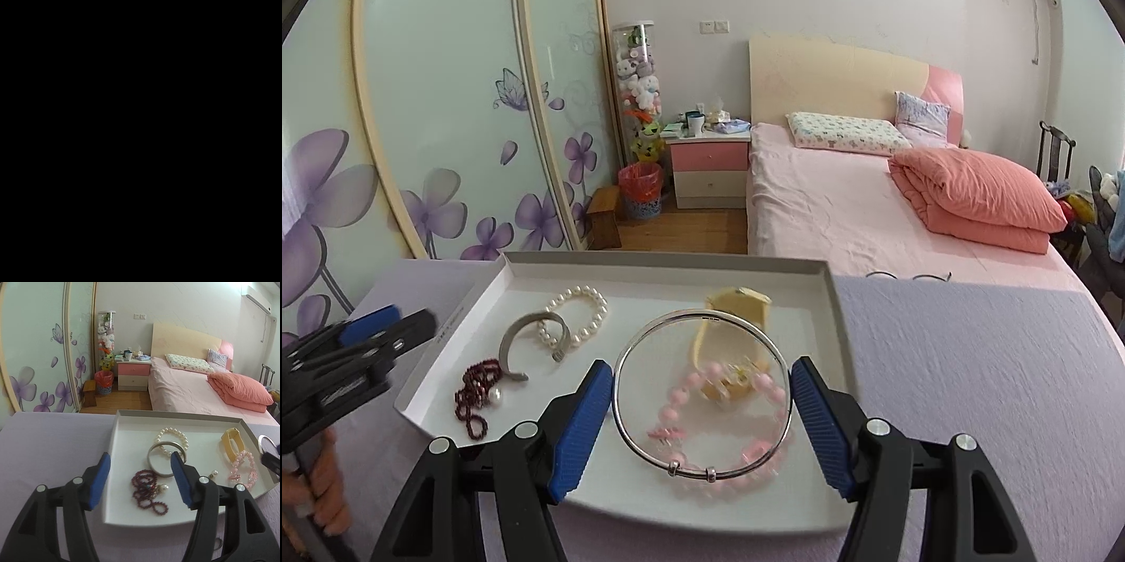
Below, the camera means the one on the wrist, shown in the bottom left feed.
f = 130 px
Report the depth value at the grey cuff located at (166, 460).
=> 21.9 centimeters
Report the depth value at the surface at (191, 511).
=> 14.8 centimeters
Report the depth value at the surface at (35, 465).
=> 17.9 centimeters
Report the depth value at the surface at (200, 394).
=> 110.8 centimeters
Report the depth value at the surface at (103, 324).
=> 138.5 centimeters
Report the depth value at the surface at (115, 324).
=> 154.3 centimeters
